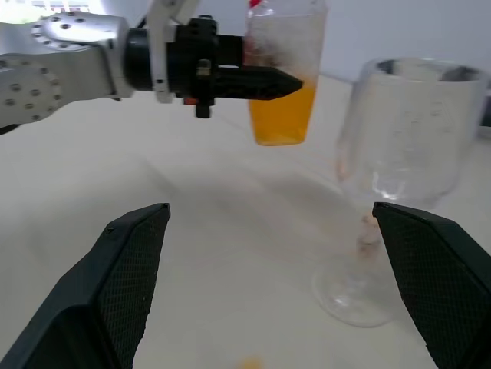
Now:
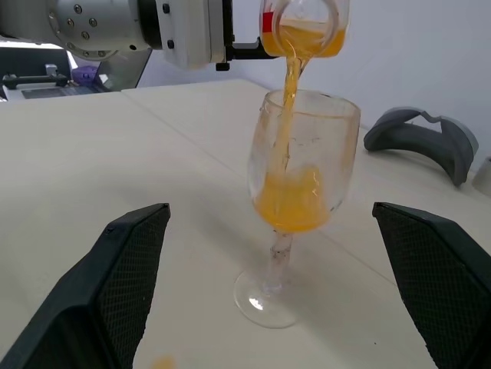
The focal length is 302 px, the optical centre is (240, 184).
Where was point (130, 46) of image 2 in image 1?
moved
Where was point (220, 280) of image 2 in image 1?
[298, 273]
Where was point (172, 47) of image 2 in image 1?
moved
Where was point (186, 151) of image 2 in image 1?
[246, 144]
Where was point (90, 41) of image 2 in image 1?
moved
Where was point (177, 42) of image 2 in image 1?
moved
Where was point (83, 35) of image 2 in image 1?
moved
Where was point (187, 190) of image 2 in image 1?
[253, 182]
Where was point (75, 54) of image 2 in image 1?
moved
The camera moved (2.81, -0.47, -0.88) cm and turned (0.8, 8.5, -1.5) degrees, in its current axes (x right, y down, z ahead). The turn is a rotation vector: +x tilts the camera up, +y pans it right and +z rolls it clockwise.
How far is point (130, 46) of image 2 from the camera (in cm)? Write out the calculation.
Match in image 1: it moved, so can't triangulate
Depth ≈ 23.9 cm
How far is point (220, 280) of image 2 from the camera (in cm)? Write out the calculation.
Match in image 1: (298, 273)
Lens distortion: small
Corrected for the turn = (298, 273) rotated by (-0.8, -8.5, 1.5) degrees = (250, 277)
Shift in x = 250 - 220 = 30 px
Pixels from centre = 250 - 240 = 10 px
Depth = (focal length · move right - pixels from centre · move ahead) / shift = (302 · 2.81 - 10 · (-0.88)) / 30 = (848.62 - (-8.8)) / 30 = 857.42 / 30 = 28.6 cm
